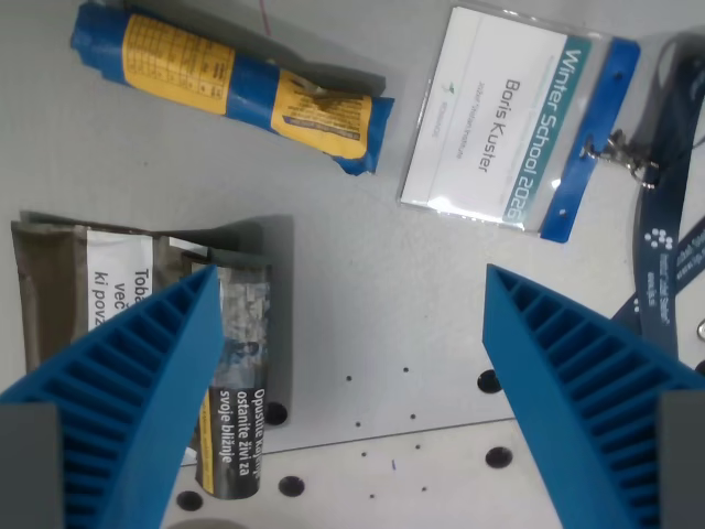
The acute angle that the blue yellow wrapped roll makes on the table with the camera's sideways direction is 19 degrees.
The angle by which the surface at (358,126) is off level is 28 degrees.
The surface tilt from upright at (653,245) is 67 degrees.
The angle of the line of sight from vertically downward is 24 degrees.
